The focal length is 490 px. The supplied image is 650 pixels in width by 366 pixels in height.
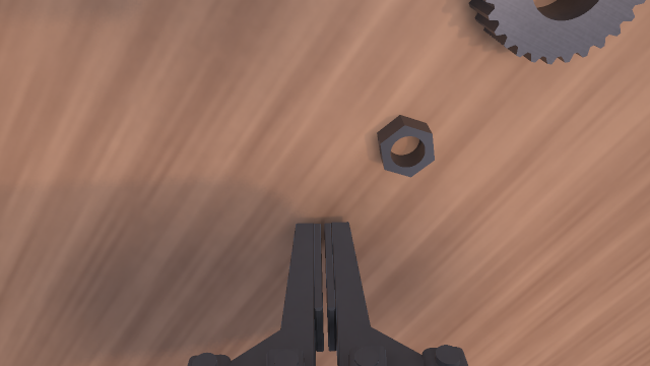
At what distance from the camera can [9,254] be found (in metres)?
0.140

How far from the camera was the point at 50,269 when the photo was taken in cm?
14.3

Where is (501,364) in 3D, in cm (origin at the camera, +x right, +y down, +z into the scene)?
(6.3, 6.5, 17.3)

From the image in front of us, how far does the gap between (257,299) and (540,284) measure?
90 mm

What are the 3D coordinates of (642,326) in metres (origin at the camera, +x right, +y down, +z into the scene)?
(0.109, 0.049, 0.166)

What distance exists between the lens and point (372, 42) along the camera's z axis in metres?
0.113

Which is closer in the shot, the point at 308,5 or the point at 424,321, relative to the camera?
the point at 308,5

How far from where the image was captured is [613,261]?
15.0 cm

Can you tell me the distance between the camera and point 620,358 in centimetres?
17.4

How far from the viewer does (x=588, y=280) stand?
15.4 cm

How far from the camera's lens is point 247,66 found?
0.114m

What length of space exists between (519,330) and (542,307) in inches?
0.47

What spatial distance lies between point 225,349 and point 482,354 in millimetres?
89

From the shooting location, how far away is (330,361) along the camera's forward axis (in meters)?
0.169

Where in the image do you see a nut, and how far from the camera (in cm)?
(412, 158), 12.5 cm

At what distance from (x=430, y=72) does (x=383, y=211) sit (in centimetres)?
4.1
